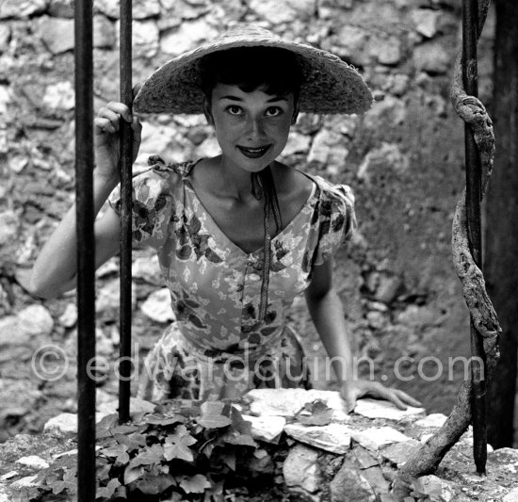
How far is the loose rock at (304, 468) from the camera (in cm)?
156.2
